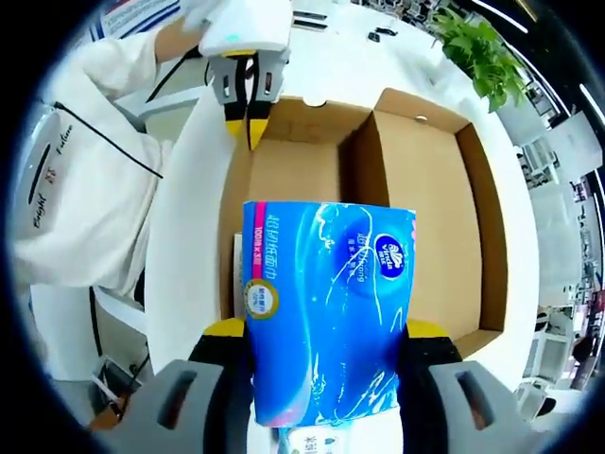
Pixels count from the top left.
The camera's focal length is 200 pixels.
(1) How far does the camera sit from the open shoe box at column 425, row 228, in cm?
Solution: 18.6 centimeters.
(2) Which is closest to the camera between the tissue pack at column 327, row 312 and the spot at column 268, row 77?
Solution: The tissue pack at column 327, row 312.
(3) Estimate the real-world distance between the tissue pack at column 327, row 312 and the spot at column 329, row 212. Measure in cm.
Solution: 4.2 centimeters.
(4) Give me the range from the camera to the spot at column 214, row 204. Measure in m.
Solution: 0.245 meters.
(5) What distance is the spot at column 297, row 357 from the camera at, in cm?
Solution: 7.4 centimeters.
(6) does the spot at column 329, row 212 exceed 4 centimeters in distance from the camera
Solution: Yes.
